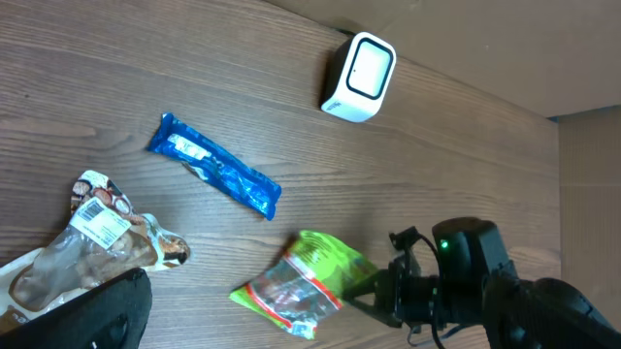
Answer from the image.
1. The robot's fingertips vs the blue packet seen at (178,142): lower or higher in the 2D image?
lower
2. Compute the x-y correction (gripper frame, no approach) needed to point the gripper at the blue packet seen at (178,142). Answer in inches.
6.7 inches to the left and 2.6 inches down
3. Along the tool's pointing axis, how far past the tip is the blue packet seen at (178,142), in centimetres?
30.7 centimetres
